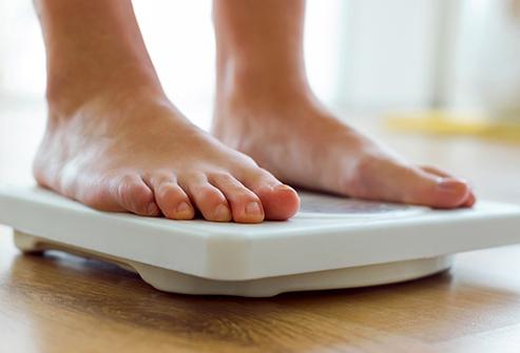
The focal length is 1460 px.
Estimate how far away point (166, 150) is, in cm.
106.7
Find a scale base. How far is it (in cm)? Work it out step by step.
Pixel: (255, 285)
Opposite edges: (15, 243), (445, 269)
Span in pixels = sqrt((445 - 15)**2 + (269 - 243)**2) = 431 px
Physical span ~ 30.0 cm
Distance = focal length * physical span / span in pixels = 1460 * 30.0 / 431 = 101.6 cm
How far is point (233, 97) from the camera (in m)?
1.262
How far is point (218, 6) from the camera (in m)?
1.281
